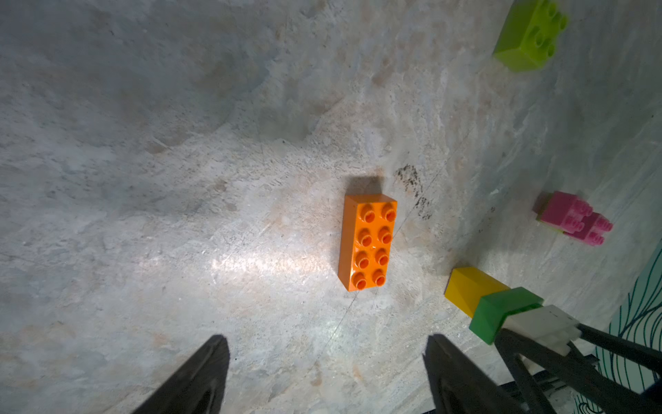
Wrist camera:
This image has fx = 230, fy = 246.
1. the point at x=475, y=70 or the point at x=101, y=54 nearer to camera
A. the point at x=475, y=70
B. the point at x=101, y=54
B
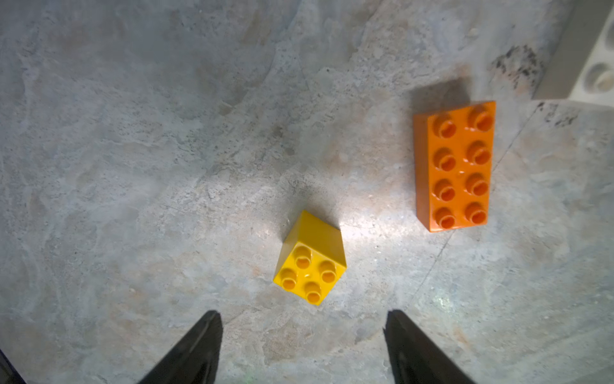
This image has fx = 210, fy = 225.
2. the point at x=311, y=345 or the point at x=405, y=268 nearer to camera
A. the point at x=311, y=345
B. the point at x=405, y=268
B
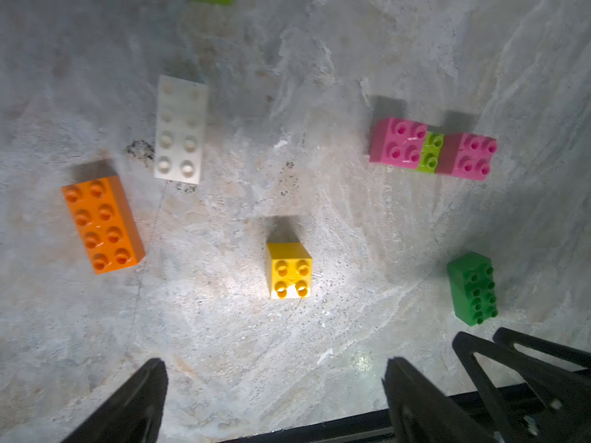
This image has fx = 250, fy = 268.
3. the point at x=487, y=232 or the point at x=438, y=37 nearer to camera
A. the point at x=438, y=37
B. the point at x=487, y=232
A
